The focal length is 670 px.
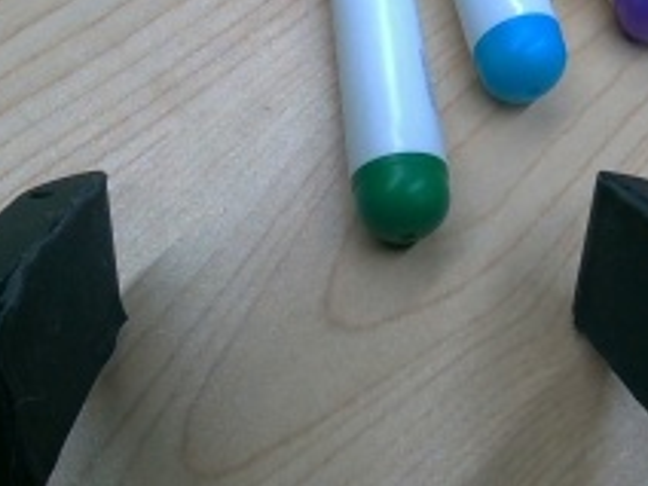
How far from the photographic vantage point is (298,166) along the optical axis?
11.4cm

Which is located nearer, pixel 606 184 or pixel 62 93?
pixel 606 184

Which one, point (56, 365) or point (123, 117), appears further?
point (123, 117)

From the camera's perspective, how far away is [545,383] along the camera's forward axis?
100 millimetres

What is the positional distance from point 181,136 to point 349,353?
0.048 meters

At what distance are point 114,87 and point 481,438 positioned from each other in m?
0.086

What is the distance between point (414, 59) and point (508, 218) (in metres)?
0.030

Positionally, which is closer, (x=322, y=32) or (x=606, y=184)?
(x=606, y=184)

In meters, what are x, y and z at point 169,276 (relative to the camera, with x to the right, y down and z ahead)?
(-0.025, 0.005, 0.105)

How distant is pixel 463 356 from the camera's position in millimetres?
101

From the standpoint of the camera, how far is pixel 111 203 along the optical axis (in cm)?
11.0

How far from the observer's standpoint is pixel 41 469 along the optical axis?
0.221 feet

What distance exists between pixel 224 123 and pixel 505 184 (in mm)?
50

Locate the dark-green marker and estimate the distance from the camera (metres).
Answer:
(386, 59), 0.106 metres

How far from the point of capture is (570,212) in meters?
0.112

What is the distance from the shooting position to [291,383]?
98 millimetres

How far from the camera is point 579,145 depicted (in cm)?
11.7

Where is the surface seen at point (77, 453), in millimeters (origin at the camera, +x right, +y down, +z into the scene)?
(-35, 30, 93)
